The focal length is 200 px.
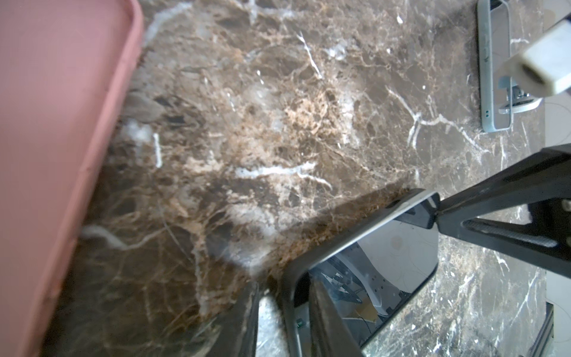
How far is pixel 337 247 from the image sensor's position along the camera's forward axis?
10.7cm

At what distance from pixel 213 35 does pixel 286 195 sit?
3.07 inches

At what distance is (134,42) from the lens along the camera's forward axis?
0.07 meters

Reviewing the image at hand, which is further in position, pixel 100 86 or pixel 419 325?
pixel 419 325

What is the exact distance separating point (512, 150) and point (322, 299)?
0.42 m

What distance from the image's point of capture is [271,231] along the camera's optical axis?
0.341ft

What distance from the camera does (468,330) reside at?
0.23m

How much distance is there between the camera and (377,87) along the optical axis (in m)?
0.15

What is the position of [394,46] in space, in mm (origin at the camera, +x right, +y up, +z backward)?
(88, 97, -157)

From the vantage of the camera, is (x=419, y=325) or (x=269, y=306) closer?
(x=269, y=306)

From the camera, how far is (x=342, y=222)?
12.9 cm

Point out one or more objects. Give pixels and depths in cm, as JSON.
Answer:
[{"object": "glossy dark screen", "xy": [386, 262], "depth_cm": 13.6}, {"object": "silver phone", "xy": [494, 67], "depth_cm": 24.0}, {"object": "pink case", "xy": [62, 139], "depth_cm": 6.5}]

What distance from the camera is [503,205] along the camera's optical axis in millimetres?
130

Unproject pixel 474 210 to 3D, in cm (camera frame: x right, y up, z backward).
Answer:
(13.4, -2.1, -14.0)

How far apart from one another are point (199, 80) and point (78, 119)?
43mm

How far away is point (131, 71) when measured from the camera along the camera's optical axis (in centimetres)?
7.0

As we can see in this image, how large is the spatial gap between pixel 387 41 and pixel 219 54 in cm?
13.2

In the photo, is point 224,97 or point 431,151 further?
point 431,151
